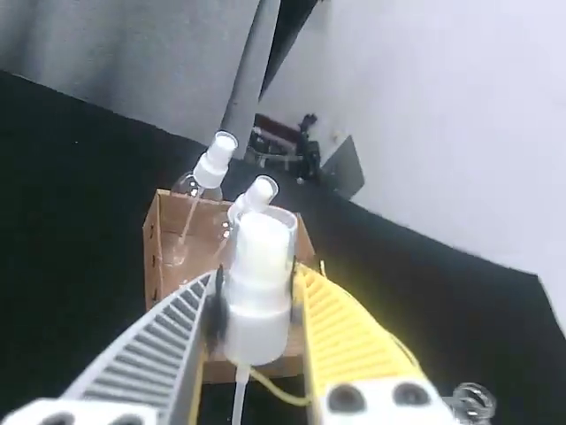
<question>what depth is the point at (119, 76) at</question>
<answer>Roughly 61.5 cm.</answer>
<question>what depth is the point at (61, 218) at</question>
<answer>Roughly 36.3 cm.</answer>
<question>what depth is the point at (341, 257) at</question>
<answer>Roughly 53.5 cm.</answer>
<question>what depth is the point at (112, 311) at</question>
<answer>Roughly 33.0 cm.</answer>
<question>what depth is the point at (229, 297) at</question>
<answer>Roughly 11.8 cm.</answer>
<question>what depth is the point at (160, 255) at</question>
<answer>Roughly 32.3 cm.</answer>
